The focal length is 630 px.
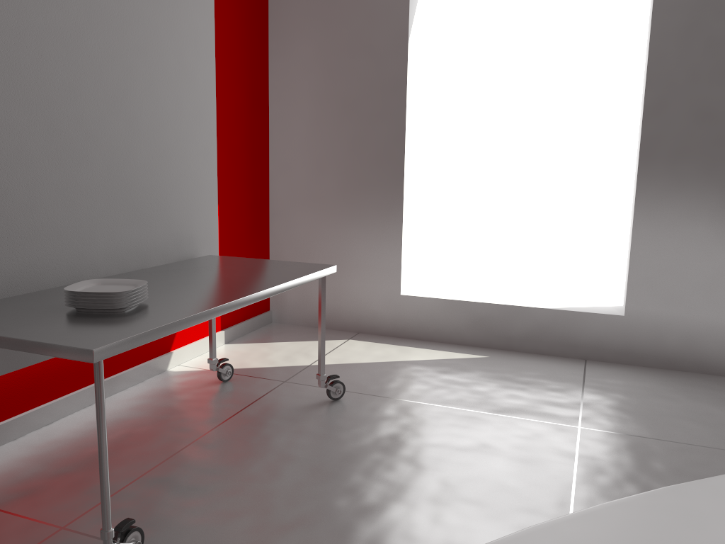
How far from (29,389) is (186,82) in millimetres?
1568

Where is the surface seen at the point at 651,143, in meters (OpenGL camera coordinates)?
(1.64, 0.73, -3.57)

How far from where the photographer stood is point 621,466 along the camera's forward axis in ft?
8.14

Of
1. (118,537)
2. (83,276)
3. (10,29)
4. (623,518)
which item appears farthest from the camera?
(83,276)

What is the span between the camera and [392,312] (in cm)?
428

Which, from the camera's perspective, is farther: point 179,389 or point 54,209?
point 179,389

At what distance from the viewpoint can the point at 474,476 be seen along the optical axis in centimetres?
238

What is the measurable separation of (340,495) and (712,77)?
2.96 m

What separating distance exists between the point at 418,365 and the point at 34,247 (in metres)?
2.18

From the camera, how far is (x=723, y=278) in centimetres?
354

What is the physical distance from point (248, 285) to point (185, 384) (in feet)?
3.71

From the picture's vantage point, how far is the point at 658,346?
3.71 m

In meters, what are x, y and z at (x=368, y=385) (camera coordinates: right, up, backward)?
(0.03, -0.60, -3.34)

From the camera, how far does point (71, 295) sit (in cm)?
198

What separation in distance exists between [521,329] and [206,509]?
246 centimetres

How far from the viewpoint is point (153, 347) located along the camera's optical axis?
342 cm

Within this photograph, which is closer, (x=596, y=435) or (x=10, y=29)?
(x=10, y=29)

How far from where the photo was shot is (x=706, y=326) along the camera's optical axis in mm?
3603

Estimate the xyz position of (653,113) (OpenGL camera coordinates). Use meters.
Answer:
(1.64, 0.89, -3.54)

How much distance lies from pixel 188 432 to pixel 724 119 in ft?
10.5

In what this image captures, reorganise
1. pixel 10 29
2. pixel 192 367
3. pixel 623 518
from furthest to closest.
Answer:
pixel 192 367 > pixel 10 29 > pixel 623 518

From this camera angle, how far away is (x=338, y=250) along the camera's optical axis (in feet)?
14.3

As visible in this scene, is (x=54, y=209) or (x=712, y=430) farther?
(x=712, y=430)
